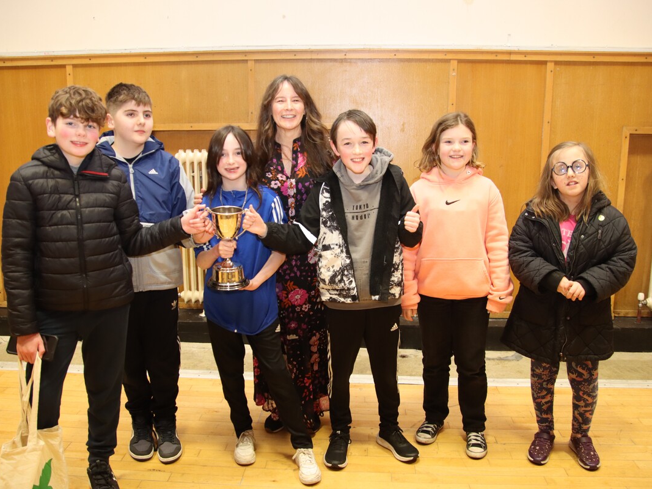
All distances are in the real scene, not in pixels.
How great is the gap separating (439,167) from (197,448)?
174cm

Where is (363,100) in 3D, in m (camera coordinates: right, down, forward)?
(0.28, -1.06, 3.68)

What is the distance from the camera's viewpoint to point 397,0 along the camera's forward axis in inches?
141

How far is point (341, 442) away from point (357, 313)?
61 cm

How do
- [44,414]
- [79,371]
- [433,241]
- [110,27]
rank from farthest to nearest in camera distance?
1. [110,27]
2. [79,371]
3. [433,241]
4. [44,414]

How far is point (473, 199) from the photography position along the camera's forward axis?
85.4 inches

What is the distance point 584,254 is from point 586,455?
0.90 metres

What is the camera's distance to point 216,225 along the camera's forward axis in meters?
1.93

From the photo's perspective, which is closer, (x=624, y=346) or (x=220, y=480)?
(x=220, y=480)

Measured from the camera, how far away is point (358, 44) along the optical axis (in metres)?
3.61

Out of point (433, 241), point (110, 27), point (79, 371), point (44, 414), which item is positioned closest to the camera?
point (44, 414)

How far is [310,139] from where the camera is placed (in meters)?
2.25

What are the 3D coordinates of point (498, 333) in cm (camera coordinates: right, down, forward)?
(127, 65, 366)

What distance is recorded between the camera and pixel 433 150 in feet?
7.45

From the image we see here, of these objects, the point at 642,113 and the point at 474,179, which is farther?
the point at 642,113

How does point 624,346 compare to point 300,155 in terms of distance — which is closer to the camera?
point 300,155

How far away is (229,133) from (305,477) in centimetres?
147

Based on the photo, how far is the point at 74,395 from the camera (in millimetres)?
2902

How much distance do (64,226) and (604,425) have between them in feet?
8.70

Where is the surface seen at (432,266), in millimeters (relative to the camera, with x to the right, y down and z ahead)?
(474, 99, 2203)

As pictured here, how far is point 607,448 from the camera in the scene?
2.33m

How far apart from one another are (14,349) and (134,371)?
56cm

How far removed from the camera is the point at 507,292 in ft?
7.17
